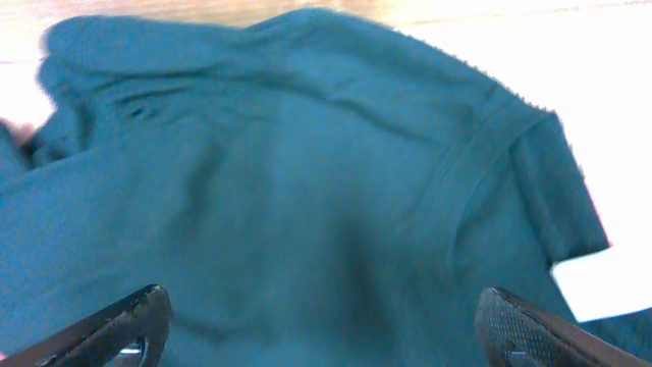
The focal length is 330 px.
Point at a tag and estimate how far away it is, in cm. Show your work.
Position in the image: (603, 279)
Edge pixels: (598, 252), (613, 316)
Size in the image = √((613 − 598)² + (316 − 252)²) = 66 px
True size ≈ 3.3 cm
Depth = focal length × true size ÷ size in the image = 330 × 3.3 ÷ 66 = 16.5 cm
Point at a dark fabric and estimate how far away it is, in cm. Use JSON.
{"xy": [283, 167], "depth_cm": 23.8}
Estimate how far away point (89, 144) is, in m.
0.28
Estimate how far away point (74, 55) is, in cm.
27.7
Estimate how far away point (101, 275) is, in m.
0.24
